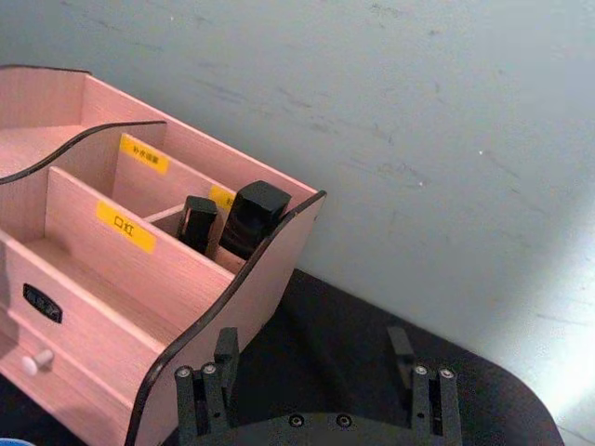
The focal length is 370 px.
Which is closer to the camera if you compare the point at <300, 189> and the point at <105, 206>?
The point at <105, 206>.

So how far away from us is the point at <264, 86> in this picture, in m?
Around 0.389 meters.

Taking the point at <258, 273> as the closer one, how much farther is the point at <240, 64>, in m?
Around 0.155 meters.

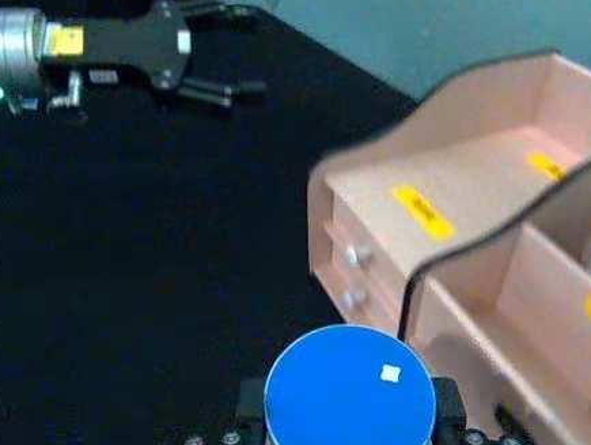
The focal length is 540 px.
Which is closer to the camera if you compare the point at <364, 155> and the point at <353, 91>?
The point at <364, 155>.

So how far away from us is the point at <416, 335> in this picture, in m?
Around 0.279 meters.

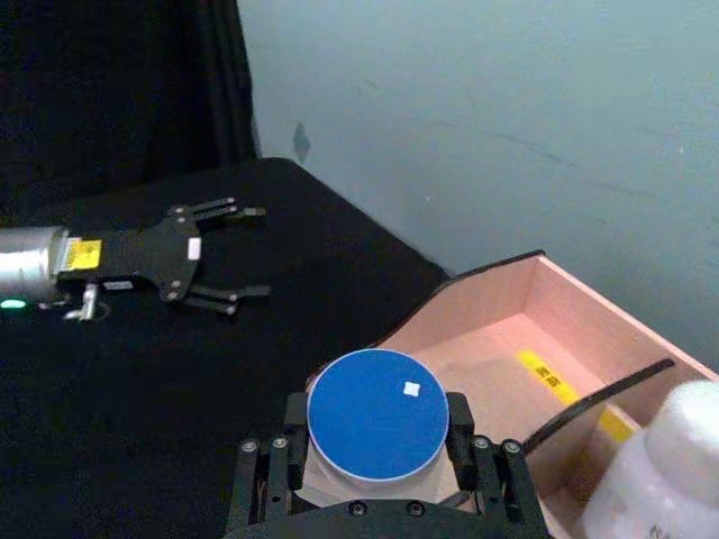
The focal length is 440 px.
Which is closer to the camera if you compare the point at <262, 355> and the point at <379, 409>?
The point at <379, 409>.

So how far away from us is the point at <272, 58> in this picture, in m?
Around 0.770 meters.

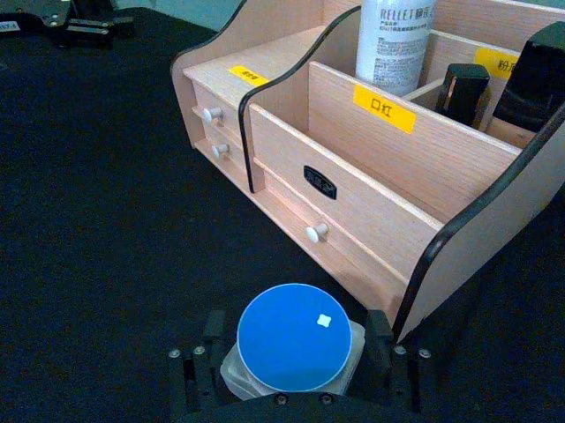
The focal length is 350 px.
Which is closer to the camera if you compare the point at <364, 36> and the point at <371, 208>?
The point at <371, 208>.

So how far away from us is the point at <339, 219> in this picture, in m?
Around 0.220 meters.

